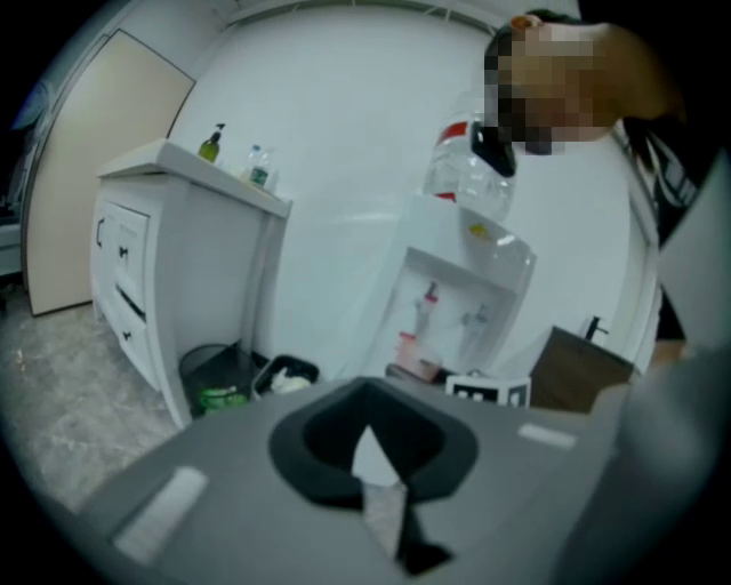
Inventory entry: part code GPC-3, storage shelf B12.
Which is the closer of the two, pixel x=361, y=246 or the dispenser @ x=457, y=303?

the dispenser @ x=457, y=303

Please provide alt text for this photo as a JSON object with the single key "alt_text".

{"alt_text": "Fisheye view of a room with a white cabinet, waste bins on the floor, a water dispenser against a white wall, and a person with a blurred face at the upper right."}

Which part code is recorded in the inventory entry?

The recorded part code is GPC-3.

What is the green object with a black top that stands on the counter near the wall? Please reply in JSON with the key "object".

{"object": "pump bottle"}

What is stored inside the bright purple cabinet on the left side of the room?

The cabinet is white, and its contents are not visible.

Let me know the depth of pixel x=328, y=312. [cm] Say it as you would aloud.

seventy centimetres

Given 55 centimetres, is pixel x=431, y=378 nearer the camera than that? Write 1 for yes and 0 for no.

1

